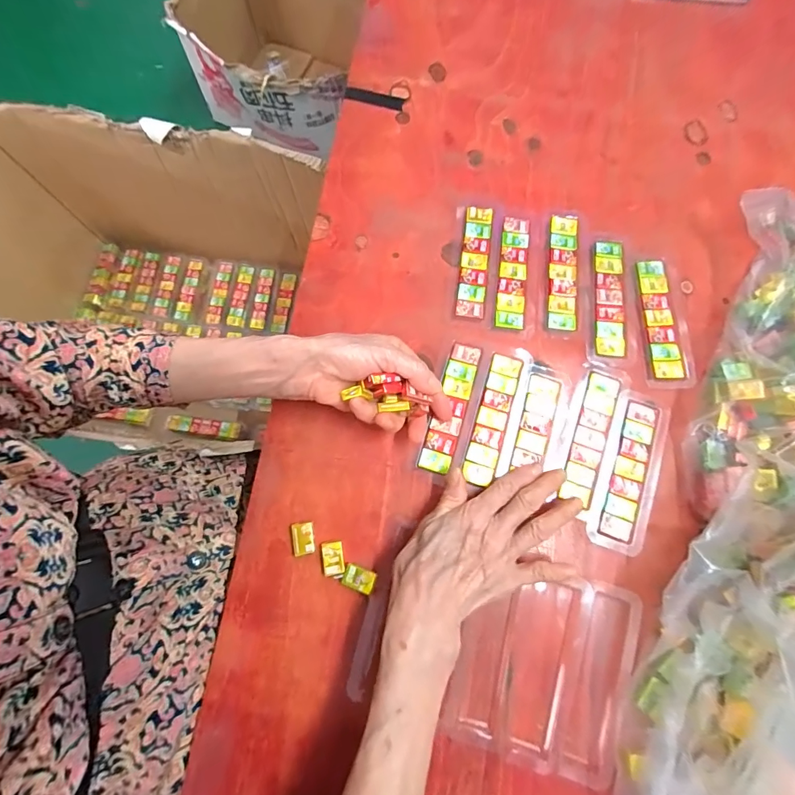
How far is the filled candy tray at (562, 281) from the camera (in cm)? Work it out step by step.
Edges: (562, 215), (561, 331)
Real span ≈ 11.4 cm
Span in pixels = √((562 − 561)² + (331 − 215)²) = 116 px
Focal length ≈ 400 px
Distance from the camera = focal length × real span ÷ span in pixels = 400 × 11.4 ÷ 116 = 39.3 cm
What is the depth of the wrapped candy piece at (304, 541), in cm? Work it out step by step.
Edges: (300, 522), (305, 555)
Real span ≈ 2.8 cm
Span in pixels = √((305 − 300)² + (555 − 522)²) = 33 px
Distance from the camera = focal length × real span ÷ span in pixels = 400 × 2.8 ÷ 33 = 33.9 cm
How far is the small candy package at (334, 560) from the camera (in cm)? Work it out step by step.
Edges: (332, 541), (335, 578)
Real span ≈ 3.0 cm
Span in pixels = √((335 − 332)² + (578 − 541)²) = 37 px
Distance from the camera = focal length × real span ÷ span in pixels = 400 × 3.0 ÷ 37 = 32.4 cm
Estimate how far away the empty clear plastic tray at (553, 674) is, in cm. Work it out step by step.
Edges: (595, 580), (541, 774)
Real span ≈ 16.0 cm
Span in pixels = √((595 − 541)² + (774 − 580)²) = 201 px
Distance from the camera = focal length × real span ÷ span in pixels = 400 × 16.0 ÷ 201 = 31.8 cm
